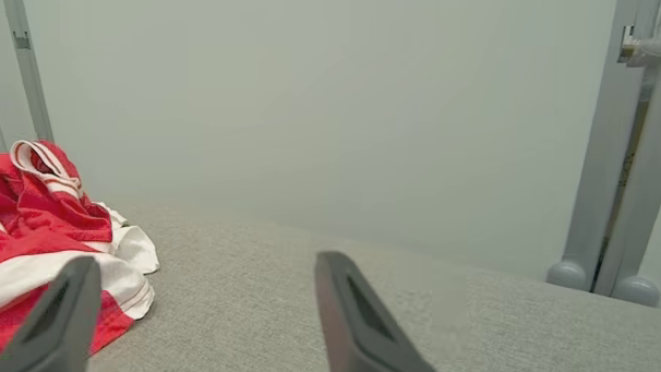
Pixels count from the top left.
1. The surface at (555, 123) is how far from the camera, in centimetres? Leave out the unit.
67
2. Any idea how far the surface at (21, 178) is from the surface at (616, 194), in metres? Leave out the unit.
0.62
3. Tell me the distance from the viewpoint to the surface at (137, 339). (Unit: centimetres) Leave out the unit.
33
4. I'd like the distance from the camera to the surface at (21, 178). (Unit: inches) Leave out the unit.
16
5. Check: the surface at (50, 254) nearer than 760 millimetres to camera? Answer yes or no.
yes
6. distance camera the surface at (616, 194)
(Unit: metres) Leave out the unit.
0.68
